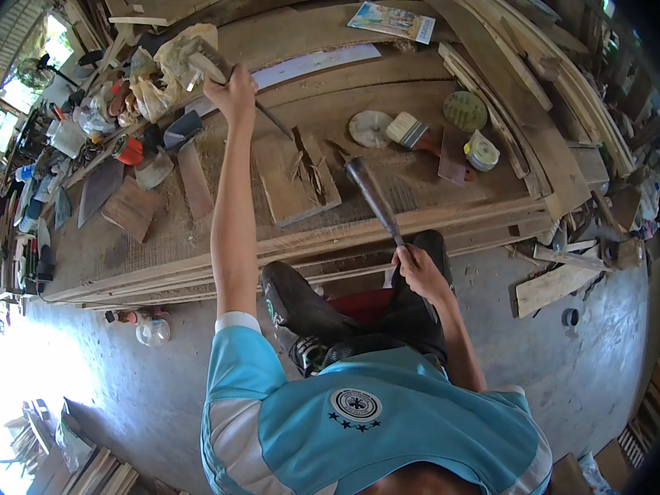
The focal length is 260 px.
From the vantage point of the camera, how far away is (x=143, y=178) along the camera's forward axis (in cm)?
48.7

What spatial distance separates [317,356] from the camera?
482 millimetres

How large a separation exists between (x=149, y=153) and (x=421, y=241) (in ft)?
2.430

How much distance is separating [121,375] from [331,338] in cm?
165.6

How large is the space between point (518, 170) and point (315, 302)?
516 millimetres

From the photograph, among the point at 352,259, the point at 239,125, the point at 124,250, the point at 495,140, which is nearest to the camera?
the point at 239,125

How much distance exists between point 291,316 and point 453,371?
0.338 metres

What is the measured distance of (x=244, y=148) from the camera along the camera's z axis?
0.305m

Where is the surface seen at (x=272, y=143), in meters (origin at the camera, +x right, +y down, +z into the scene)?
(-0.104, -0.192, 0.430)

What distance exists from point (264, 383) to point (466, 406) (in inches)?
8.24

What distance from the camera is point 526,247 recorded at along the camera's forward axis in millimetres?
939

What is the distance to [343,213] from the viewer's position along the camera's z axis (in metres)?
0.427

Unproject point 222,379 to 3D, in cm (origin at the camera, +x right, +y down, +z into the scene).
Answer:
(-9.5, 11.8, 19.1)

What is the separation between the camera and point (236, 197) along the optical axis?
0.297 metres

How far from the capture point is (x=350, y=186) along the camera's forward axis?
434mm

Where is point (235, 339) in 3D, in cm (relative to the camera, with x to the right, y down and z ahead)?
(-8.9, 8.7, 21.9)

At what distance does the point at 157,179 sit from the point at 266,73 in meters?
0.374

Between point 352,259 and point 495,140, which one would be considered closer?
point 495,140

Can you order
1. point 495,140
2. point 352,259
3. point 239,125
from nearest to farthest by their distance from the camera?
point 239,125 < point 495,140 < point 352,259

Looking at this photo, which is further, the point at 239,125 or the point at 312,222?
the point at 312,222

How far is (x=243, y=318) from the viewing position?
0.241 m

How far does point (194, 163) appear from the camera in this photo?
1.597 ft

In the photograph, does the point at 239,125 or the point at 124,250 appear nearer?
the point at 239,125
